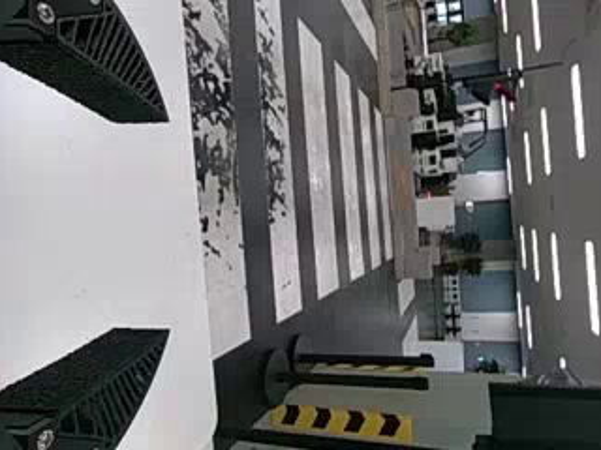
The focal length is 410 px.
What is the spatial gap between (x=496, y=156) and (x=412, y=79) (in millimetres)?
7286

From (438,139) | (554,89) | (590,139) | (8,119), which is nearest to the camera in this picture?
(8,119)

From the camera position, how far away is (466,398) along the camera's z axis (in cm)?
233.2

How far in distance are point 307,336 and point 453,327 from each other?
11.770 metres

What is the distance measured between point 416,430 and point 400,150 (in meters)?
5.770

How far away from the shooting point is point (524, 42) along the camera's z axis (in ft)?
28.574

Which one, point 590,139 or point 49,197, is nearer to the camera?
point 49,197

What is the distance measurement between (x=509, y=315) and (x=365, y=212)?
33.581 feet

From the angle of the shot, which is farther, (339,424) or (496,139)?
(496,139)

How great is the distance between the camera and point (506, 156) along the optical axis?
1265.6 cm

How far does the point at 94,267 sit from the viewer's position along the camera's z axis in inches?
18.11

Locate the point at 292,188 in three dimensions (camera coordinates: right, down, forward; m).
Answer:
(-0.057, -0.258, 2.875)

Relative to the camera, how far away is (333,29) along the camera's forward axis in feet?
13.594

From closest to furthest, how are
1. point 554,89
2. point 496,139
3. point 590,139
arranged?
point 590,139 → point 554,89 → point 496,139

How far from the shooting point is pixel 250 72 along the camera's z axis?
2436 millimetres

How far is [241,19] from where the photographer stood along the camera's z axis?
236.5 cm

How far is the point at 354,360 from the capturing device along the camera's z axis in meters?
2.602

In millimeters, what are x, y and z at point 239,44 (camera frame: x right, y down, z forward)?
(-347, -1038, 2331)

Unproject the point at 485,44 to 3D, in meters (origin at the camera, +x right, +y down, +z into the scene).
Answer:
(6.097, -5.982, 13.151)

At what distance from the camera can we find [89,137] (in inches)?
18.35

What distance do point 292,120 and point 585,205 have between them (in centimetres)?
474.2

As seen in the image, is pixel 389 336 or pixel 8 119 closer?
pixel 8 119

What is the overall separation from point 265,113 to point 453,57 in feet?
43.264
